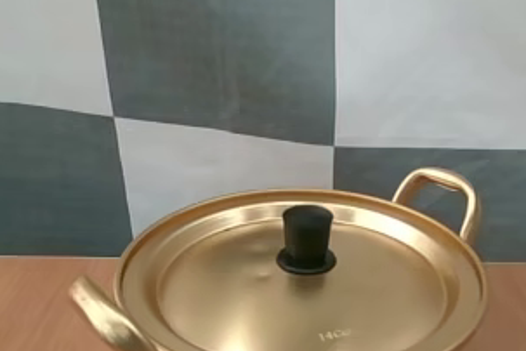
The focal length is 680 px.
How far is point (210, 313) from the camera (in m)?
0.287
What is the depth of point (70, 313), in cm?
40.6
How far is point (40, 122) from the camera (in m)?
0.490
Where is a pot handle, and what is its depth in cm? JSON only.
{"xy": [440, 176], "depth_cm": 37.0}
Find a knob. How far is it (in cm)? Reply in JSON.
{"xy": [304, 254], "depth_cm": 30.6}
